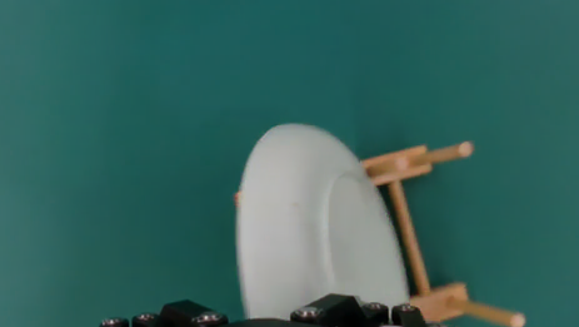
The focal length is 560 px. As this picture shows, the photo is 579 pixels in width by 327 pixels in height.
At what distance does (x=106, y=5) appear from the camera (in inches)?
17.53

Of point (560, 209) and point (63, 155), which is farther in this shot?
point (560, 209)

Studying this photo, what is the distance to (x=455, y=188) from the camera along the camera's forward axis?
47.6 centimetres

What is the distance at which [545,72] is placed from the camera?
49.9 cm

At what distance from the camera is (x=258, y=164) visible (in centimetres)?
30.9

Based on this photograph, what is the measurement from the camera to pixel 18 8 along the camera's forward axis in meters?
0.434

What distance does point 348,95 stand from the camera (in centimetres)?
46.9

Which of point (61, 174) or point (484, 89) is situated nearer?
point (61, 174)

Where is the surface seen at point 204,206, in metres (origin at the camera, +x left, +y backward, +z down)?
(0.067, -0.441, 0.033)

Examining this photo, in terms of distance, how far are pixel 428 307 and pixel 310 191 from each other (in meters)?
0.191

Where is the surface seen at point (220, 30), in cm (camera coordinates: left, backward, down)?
(5.6, -45.8, -10.8)

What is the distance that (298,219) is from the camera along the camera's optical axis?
297 millimetres

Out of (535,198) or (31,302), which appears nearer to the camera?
(31,302)

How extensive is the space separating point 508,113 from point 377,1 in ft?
0.480

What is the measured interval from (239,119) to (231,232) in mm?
90

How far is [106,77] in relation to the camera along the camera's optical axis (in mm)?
439

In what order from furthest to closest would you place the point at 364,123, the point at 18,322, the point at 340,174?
1. the point at 364,123
2. the point at 18,322
3. the point at 340,174

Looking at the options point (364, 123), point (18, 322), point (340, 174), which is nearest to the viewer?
point (340, 174)

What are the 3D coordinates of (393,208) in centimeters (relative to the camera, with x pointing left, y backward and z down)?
(-8.5, -46.7, 3.7)

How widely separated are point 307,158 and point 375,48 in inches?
7.34

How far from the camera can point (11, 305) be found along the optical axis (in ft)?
1.350

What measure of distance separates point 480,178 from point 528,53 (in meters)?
0.118

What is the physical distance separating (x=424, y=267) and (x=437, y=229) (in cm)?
3.2
